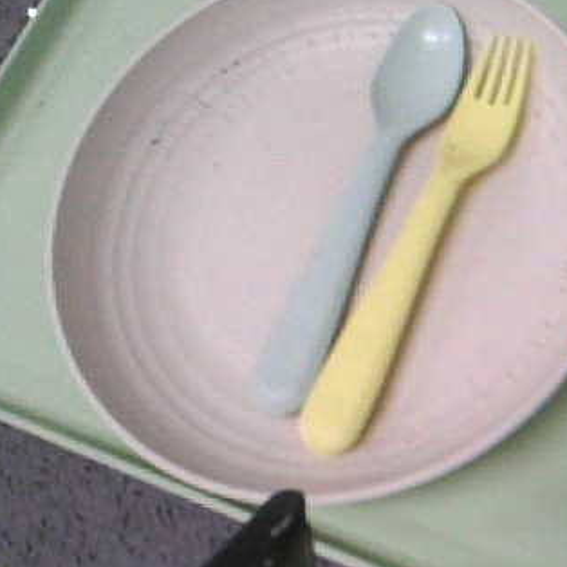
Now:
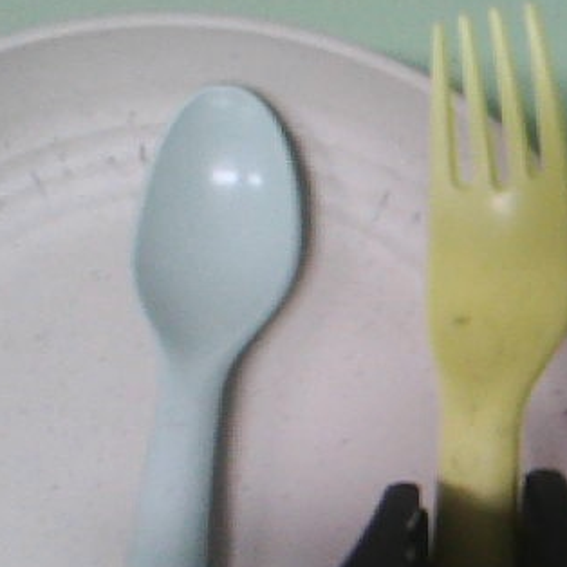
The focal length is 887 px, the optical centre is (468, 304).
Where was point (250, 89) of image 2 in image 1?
[452, 8]
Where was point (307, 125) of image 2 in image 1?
[478, 32]
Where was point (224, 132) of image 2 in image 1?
[434, 26]
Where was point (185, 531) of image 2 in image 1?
[361, 207]
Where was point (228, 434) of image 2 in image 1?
[394, 175]
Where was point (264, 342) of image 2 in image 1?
[425, 136]
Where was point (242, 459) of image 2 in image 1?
[398, 189]
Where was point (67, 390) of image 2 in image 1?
[322, 139]
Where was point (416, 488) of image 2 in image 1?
on the gripper
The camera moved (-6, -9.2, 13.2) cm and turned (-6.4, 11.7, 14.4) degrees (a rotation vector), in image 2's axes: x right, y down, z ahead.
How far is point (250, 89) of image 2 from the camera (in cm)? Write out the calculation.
Match in image 1: (452, 8)
Lens distortion: small
Corrected for the turn = (452, 8) rotated by (6.4, -11.7, -14.4) degrees = (171, -80)
Shift in y = -80 − 89 = -169 px
Pixels from centre = -80 − 304 = -384 px
Depth = (focal length × move down − pixels from centre × move ahead) / shift = (887 × (-9.2) − (-384) × 13.2) / (-169) = (-8160.4 − (-5068.8)) / (-169) = -3091.6 / (-169) = 18.3 cm
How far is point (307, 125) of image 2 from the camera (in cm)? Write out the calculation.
Match in image 1: (478, 32)
Lens distortion: small
Corrected for the turn = (478, 32) rotated by (6.4, -11.7, -14.4) degrees = (206, -59)
Shift in y = -59 − 125 = -184 px
Pixels from centre = -59 − 304 = -363 px
Depth = (focal length × move down − pixels from centre × move ahead) / shift = (887 × (-9.2) − (-363) × 13.2) / (-184) = (-8160.4 − (-4791.6)) / (-184) = -3368.8 / (-184) = 18.3 cm
